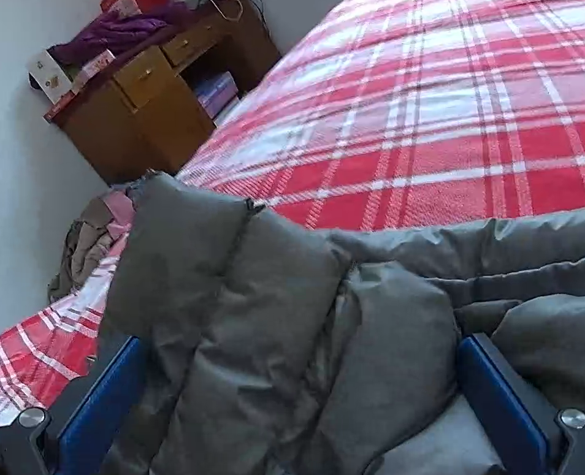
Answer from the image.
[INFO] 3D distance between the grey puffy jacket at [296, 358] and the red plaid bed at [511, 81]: 10.1 inches
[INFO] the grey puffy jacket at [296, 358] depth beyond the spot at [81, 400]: 1.1 inches
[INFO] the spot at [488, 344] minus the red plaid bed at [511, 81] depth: -5.6 inches
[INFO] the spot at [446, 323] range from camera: 3.8 inches
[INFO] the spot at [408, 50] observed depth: 14.1 inches
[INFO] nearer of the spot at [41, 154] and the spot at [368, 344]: the spot at [368, 344]
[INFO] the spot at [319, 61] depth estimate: 18.7 inches
